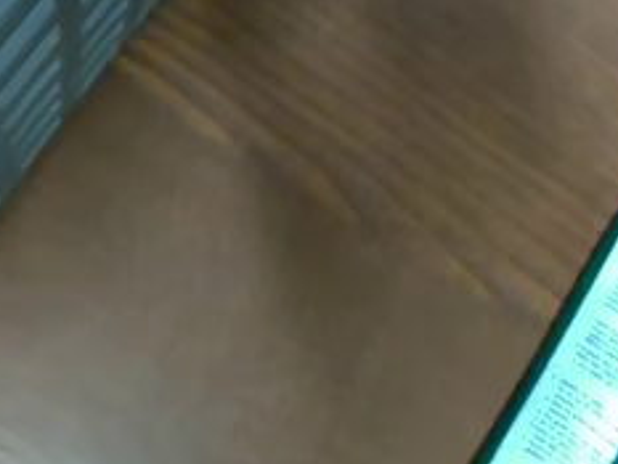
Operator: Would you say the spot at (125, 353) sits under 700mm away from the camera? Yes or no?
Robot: Yes
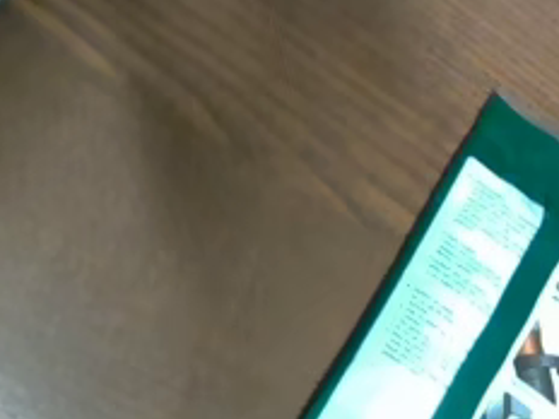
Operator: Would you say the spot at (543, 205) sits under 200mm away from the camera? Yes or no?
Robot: No
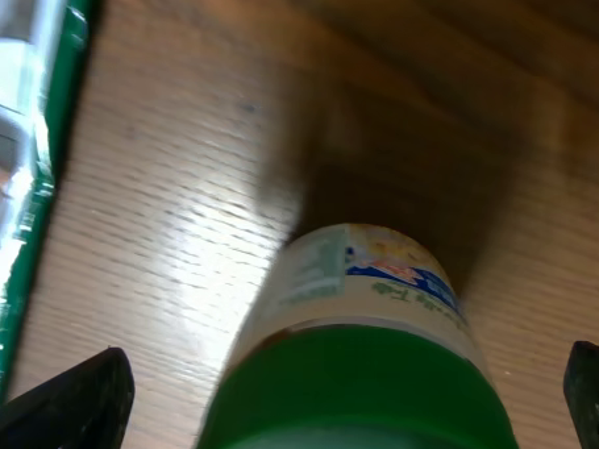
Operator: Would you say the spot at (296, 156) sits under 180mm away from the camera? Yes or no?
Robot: Yes
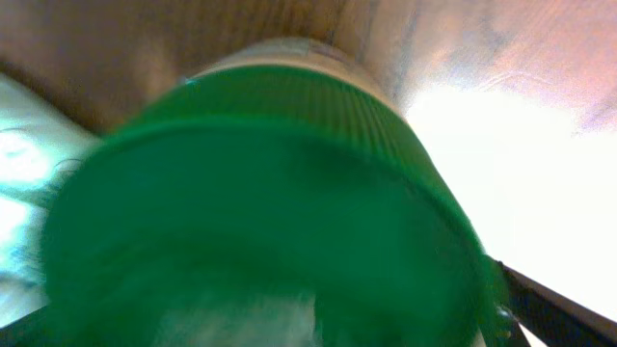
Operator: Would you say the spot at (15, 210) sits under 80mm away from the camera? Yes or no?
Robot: No
